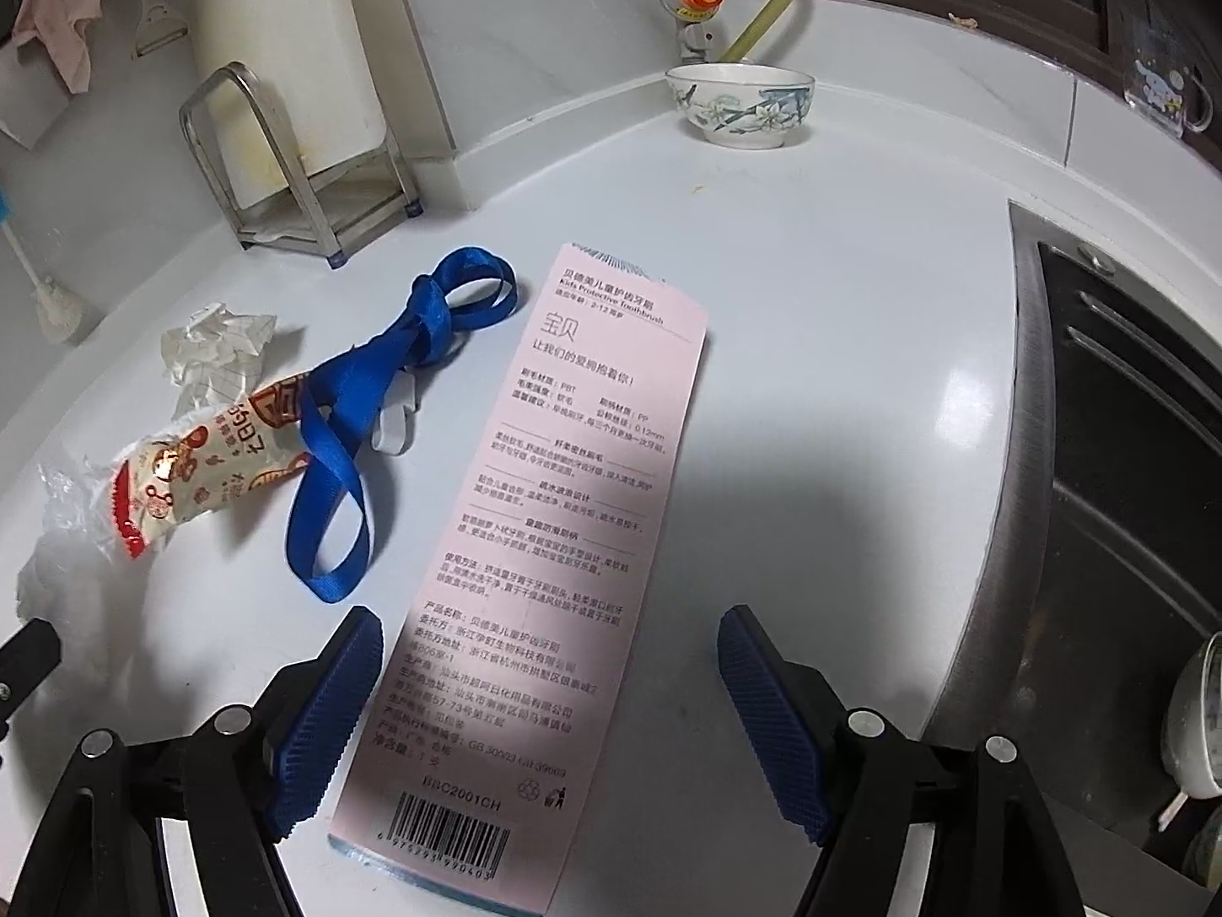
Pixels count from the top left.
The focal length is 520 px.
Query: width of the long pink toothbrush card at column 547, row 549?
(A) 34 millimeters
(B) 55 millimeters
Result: B
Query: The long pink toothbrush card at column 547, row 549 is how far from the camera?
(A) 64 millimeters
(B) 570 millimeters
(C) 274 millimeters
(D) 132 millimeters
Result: D
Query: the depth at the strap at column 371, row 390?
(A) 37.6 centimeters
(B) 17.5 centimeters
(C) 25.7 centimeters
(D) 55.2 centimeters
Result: B
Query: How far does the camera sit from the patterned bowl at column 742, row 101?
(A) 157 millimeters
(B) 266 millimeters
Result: B
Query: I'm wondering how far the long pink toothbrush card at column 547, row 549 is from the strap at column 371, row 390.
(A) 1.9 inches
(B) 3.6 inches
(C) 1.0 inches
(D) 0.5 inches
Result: B
